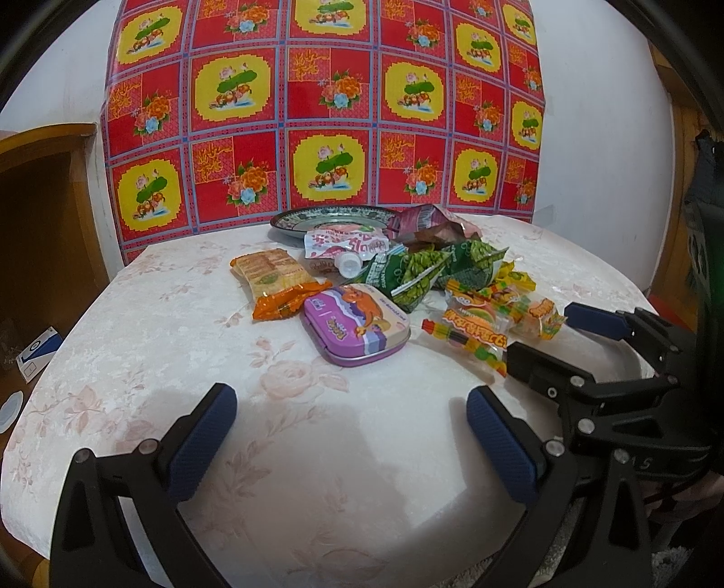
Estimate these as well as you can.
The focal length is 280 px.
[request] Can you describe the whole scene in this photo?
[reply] Colorful wrapped packets, a small tin and a patterned plate sit on a pale floral tabletop. Behind them is a red and yellow covering decorated with flowers and other pictures. Black gripper parts with blue pads are in the foreground, and another black device with a similar pad is on the right.
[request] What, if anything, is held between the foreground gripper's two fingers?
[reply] Nothing is held between the fingers.
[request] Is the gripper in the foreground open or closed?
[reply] The gripper is open.
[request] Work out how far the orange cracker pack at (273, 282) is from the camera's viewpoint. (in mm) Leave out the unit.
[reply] 169
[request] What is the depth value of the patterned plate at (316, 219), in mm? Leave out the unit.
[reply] 387
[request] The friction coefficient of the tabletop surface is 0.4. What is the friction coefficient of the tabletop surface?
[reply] It is 0.4.
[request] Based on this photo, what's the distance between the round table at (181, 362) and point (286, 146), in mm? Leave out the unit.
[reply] 351
